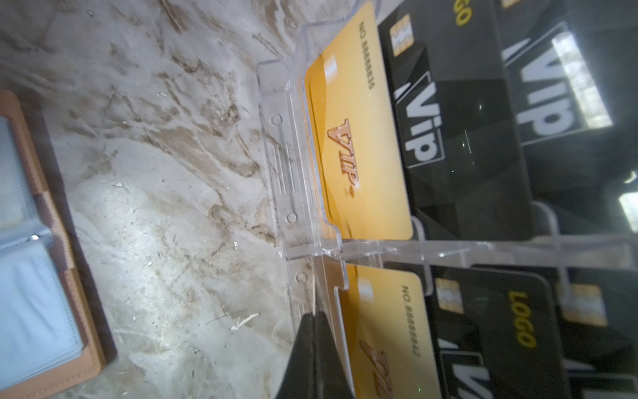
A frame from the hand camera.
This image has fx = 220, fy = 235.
- length estimate for the gold credit card seen at column 366, row 206 (m): 0.087
- the gold credit card seen at column 366, row 206 depth (from camera) (m): 0.097
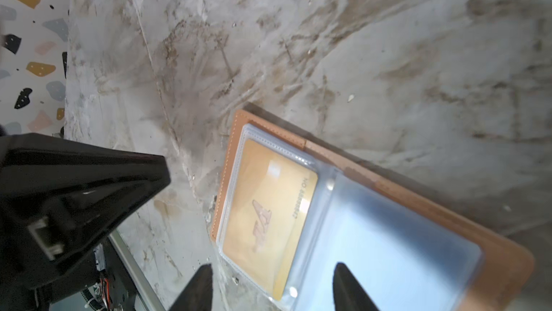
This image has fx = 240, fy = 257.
- length estimate for the gold card seen at column 276, row 184 (m): 0.089
- the gold card seen at column 276, row 184 depth (from camera) (m): 0.159
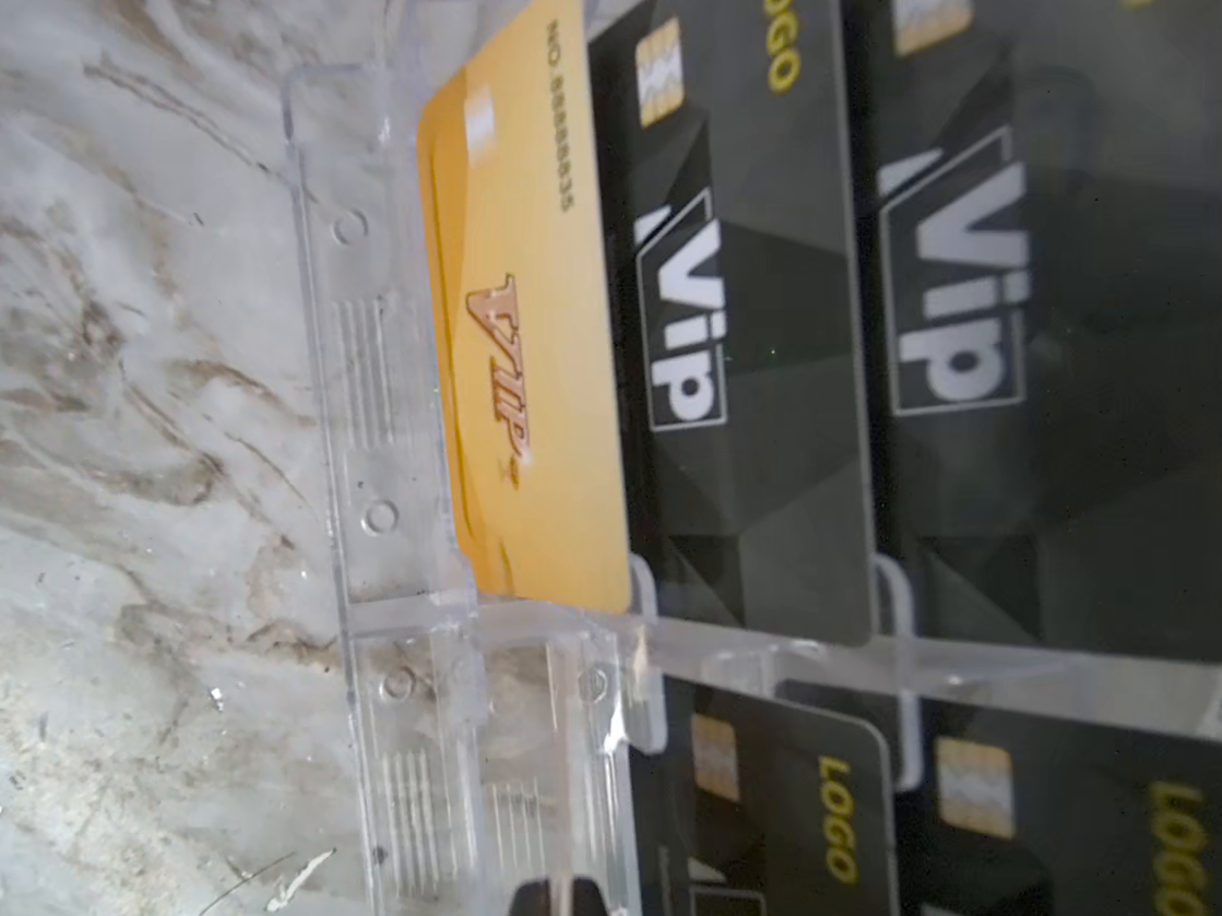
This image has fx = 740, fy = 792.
- the gold credit card seen at column 511, row 212 depth (from camera) (m): 0.127
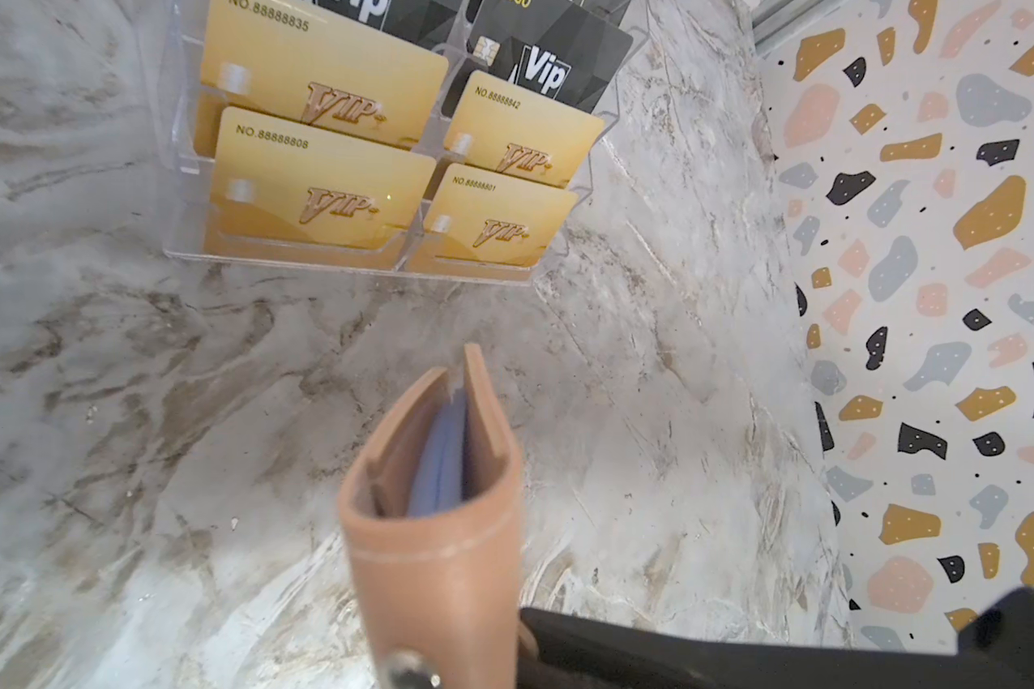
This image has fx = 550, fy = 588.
- the gold card seen at column 294, row 62 depth (from camera) (m): 0.183
